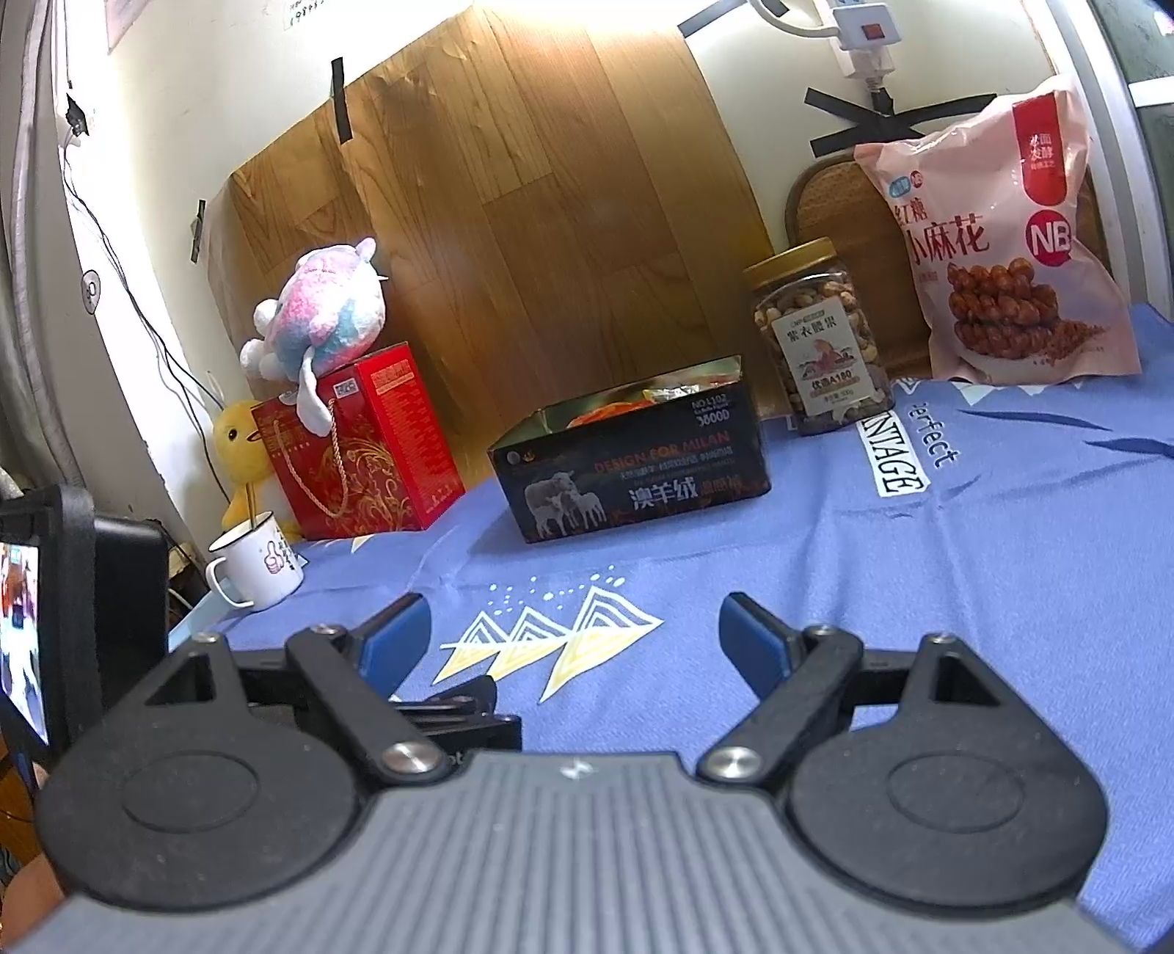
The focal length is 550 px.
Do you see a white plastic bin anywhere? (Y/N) N
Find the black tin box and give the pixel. column 632, row 470
